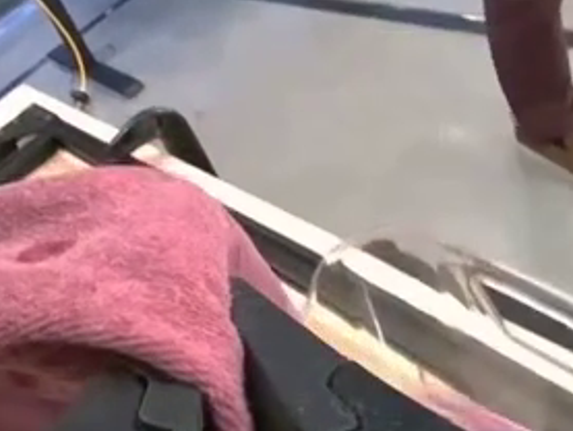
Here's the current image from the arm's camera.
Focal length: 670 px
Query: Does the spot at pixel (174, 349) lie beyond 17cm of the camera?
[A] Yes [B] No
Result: B
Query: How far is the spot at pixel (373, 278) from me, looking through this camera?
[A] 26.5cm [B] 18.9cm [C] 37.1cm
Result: C
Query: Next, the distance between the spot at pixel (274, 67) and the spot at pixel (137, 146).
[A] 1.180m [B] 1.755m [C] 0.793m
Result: B
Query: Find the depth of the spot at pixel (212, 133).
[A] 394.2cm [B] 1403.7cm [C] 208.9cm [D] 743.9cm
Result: C
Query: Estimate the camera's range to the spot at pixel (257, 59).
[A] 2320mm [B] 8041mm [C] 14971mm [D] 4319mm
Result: A
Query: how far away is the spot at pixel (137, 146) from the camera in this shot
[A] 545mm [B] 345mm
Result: A
